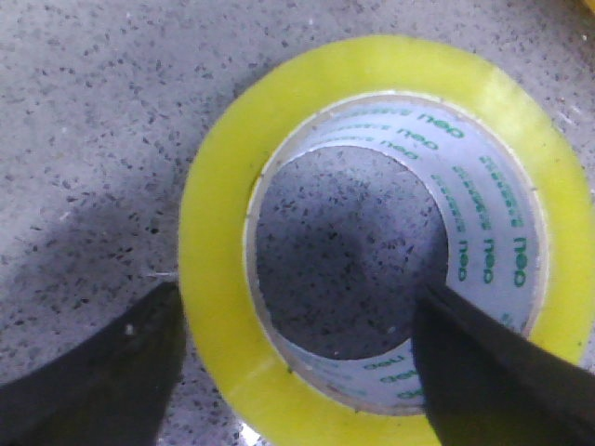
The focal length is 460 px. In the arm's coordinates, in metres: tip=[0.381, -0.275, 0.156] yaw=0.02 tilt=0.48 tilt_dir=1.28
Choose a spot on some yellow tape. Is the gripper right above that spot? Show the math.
Yellow tape: pixel (285, 409)
Going straight down, the gripper lands at: (279, 317)
Offset right in the picture ≈ -0.004 m
Offset up in the picture ≈ -0.013 m
Picture right, in the arm's axes = (cos(yaw), sin(yaw)) = (cos(0.02), sin(0.02)) = (1.000, 0.020)
Picture up, in the arm's axes = (-sin(yaw), cos(yaw)) = (-0.020, 1.000)
Move = offset right · picture right + offset up · picture up = -0.004 · (1.000, 0.020) + (-0.013) · (-0.020, 1.000) = (-0.004, -0.013) m
Target = tip + move = (0.381, -0.275) + (-0.004, -0.013) = (0.377, -0.288) m
Distance to move = √((-0.004)² + (-0.013)²) = 0.014 m
Lined up (within 0.02 m)? 0.014 < 0.02, so yes
